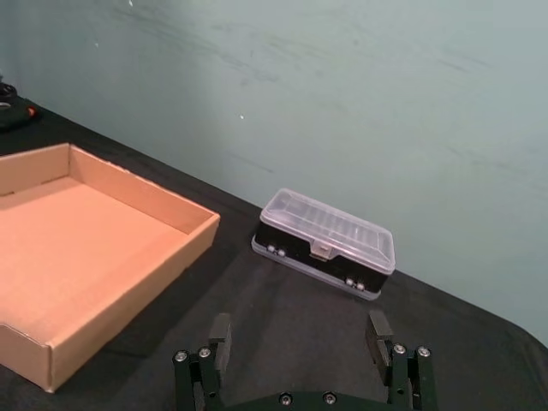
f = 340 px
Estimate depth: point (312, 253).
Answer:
approx. 36.8 cm
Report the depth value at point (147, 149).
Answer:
approx. 84.7 cm
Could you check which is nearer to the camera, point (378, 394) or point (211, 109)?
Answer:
point (378, 394)
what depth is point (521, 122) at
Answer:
approx. 56.2 cm
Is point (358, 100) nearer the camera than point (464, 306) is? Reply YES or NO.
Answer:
NO
